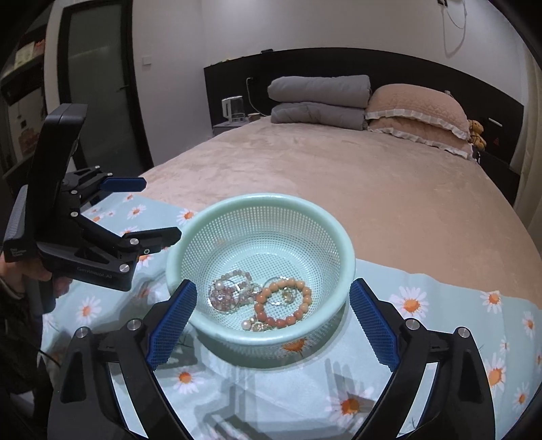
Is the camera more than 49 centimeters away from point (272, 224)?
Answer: Nope
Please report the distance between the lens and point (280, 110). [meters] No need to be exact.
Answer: 1.16 meters
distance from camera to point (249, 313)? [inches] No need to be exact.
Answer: 9 inches
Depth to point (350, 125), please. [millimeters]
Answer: 1017 millimeters
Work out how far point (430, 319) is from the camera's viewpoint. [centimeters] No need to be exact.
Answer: 18 centimeters
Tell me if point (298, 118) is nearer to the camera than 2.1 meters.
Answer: Yep
